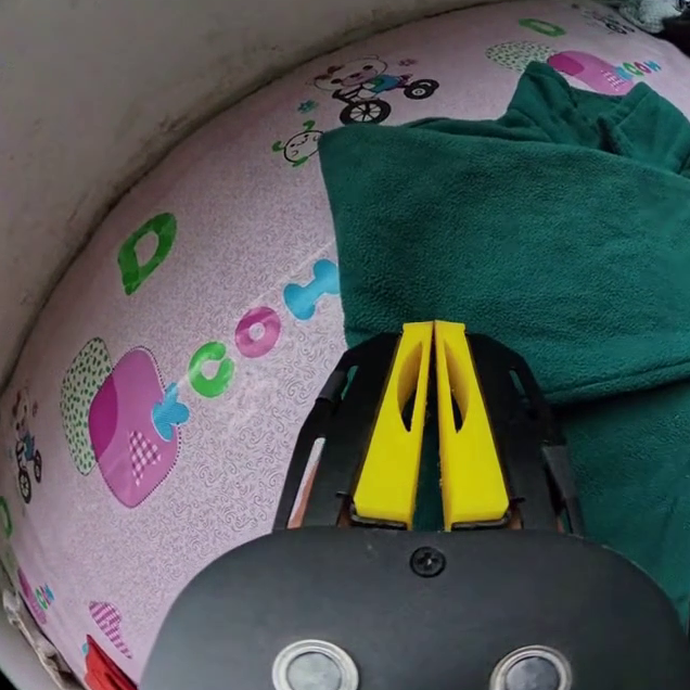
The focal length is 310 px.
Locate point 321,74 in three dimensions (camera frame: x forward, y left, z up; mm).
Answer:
(325, 55, 364)

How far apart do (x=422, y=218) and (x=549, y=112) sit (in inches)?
7.00

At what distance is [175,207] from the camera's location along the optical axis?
0.312m

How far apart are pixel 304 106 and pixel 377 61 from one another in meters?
0.132

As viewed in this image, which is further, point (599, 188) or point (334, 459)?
point (599, 188)

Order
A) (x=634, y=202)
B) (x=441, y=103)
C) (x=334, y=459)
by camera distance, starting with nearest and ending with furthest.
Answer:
(x=334, y=459) → (x=634, y=202) → (x=441, y=103)

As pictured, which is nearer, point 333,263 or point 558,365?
point 558,365

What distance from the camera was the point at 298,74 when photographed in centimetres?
33.8

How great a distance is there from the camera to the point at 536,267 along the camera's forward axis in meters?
0.171

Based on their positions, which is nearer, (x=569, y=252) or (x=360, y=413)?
(x=360, y=413)

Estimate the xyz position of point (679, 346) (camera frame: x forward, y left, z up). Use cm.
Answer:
(12.5, -22.6, -0.4)

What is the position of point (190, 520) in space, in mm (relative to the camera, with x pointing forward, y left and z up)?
(219, 135, -141)

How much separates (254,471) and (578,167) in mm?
338

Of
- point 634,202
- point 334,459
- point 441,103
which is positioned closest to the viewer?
point 334,459

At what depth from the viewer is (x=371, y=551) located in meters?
0.051

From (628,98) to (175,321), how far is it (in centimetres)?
51.3

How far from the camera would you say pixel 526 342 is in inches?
6.40

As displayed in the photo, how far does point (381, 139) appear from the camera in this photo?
19.3cm

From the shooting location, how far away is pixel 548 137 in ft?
0.583

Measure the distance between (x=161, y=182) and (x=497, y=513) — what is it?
46.8 centimetres

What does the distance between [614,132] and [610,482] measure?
0.296 metres

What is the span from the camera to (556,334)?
159 millimetres

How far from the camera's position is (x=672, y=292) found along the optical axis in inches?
5.20
